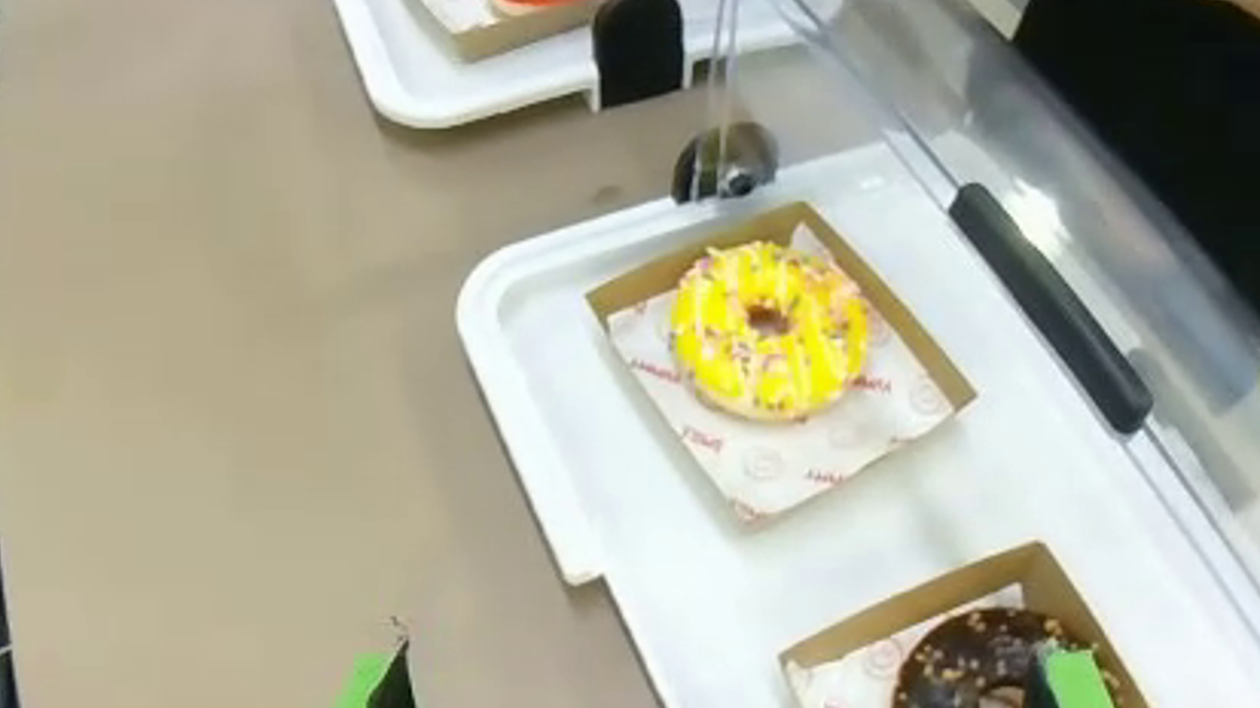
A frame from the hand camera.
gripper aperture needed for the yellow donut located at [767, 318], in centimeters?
9.0 centimeters.
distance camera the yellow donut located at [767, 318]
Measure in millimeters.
514 millimeters.
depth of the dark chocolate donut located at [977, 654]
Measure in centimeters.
42.1 centimeters.
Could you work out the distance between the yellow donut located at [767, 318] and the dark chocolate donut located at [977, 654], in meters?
0.183 meters.
